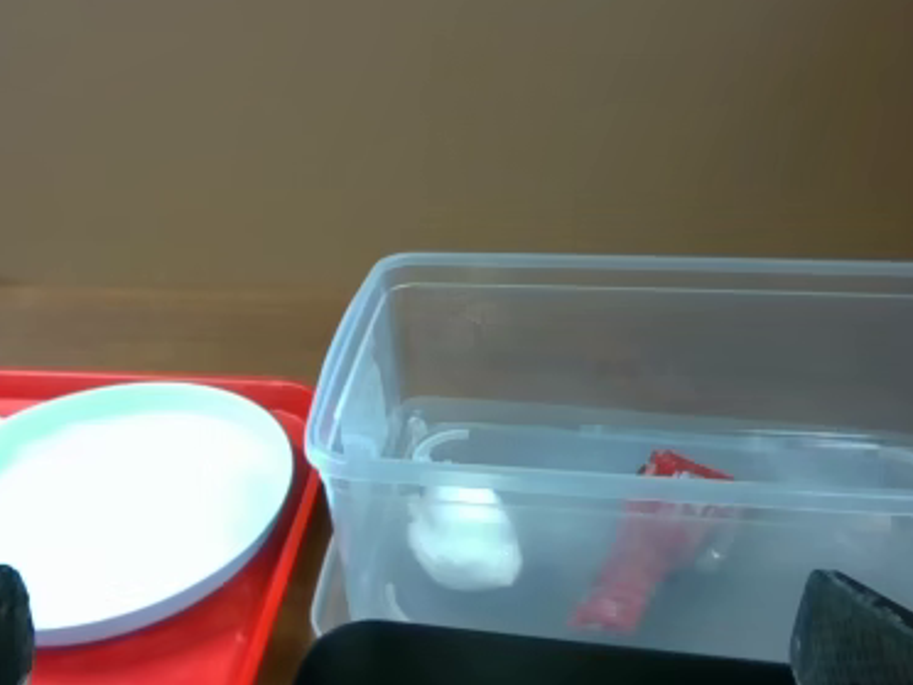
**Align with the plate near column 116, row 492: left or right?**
left

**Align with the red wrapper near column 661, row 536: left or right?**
right

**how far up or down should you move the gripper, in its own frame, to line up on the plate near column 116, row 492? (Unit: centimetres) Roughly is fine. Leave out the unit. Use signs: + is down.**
18

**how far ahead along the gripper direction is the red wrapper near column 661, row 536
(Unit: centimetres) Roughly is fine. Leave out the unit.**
13

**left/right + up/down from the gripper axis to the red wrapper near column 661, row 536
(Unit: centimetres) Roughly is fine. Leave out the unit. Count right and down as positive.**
[8, 10]

